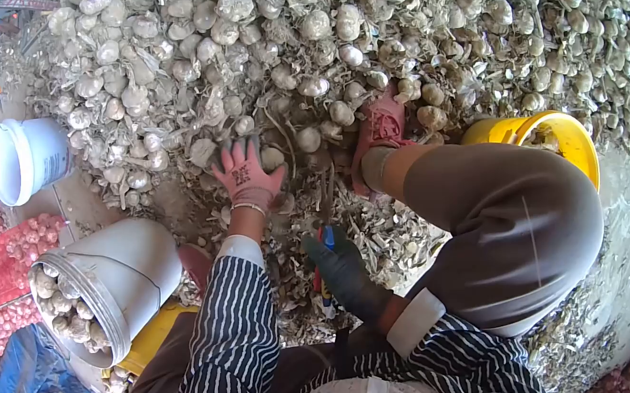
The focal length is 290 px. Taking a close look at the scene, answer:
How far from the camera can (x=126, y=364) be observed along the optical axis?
49.8 cm

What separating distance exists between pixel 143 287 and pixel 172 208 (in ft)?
0.81

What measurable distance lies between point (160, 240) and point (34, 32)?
39.58 inches

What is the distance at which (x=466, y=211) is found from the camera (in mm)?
296

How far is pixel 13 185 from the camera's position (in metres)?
0.47

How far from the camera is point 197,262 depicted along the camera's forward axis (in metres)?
0.71

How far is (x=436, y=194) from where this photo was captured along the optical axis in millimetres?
357

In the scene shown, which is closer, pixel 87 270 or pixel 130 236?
pixel 87 270

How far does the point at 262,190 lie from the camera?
0.52 m

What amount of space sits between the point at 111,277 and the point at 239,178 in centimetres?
34.4

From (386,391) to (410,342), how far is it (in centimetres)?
9.8

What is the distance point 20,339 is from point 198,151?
1785 millimetres

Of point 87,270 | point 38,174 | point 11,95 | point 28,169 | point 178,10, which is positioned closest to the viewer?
point 178,10

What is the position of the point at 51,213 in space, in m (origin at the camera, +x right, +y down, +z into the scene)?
(-0.974, 0.043, 0.764)

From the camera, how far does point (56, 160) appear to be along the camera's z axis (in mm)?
603

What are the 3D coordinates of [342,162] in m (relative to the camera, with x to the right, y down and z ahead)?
(0.058, -0.070, 0.604)

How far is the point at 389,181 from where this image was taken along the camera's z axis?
478mm

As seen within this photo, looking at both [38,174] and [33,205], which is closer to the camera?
[38,174]

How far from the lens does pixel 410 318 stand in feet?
1.09

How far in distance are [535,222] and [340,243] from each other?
274 millimetres

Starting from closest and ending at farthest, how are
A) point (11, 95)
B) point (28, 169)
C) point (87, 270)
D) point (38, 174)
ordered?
point (87, 270) → point (28, 169) → point (38, 174) → point (11, 95)

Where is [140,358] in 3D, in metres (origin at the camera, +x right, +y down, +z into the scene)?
(-0.411, 0.394, 0.535)
